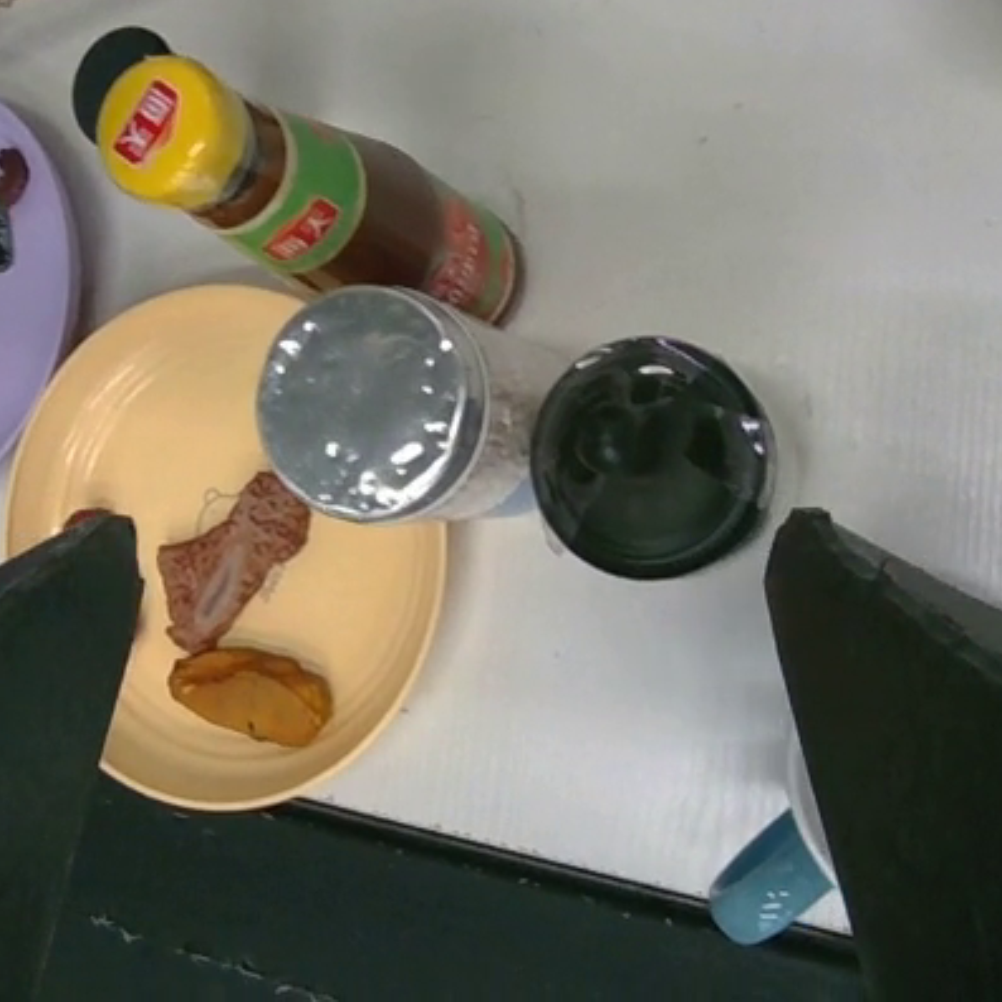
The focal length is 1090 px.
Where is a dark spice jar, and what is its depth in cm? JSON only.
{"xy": [314, 195], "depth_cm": 27.3}
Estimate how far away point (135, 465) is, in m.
0.46
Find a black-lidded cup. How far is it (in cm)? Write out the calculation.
Position in the image: (657, 445)
Edges: (531, 458), (778, 458)
Apparent size = 778 − 531 = 247 px
Real size ≈ 6.1 cm
Depth = focal length × real size ÷ apparent size = 1090 × 6.1 ÷ 247 = 26.9 cm
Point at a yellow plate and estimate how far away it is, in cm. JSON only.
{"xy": [142, 432], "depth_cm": 45.7}
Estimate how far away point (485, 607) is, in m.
0.40
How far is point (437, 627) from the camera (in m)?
0.41
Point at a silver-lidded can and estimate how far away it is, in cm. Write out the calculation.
Position in the image: (402, 389)
Edges: (260, 378), (529, 440)
Apparent size = √((529 − 260)² + (440 − 378)²) = 276 px
Real size ≈ 7.0 cm
Depth = focal length × real size ÷ apparent size = 1090 × 7.0 ÷ 276 = 27.6 cm
